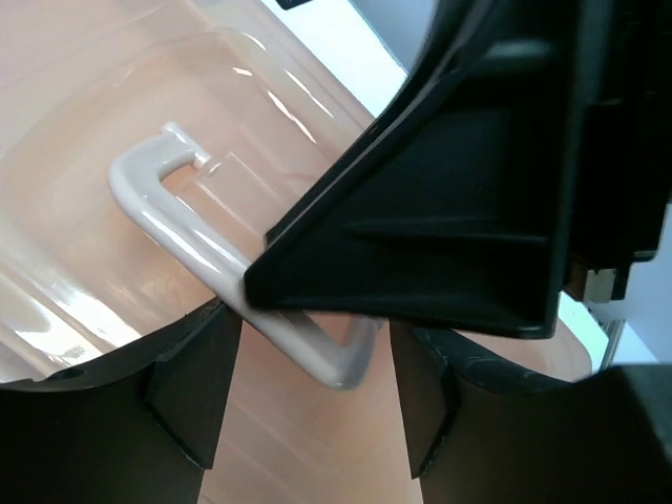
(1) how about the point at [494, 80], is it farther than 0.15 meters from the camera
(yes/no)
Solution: No
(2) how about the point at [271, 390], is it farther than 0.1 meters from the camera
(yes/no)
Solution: Yes
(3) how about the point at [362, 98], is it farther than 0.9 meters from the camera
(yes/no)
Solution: No
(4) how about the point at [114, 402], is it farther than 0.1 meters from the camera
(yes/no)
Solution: No
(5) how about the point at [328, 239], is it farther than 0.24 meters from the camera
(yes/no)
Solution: No
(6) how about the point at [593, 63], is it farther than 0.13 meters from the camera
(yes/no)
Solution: No
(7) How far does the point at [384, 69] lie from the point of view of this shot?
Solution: 0.560 meters
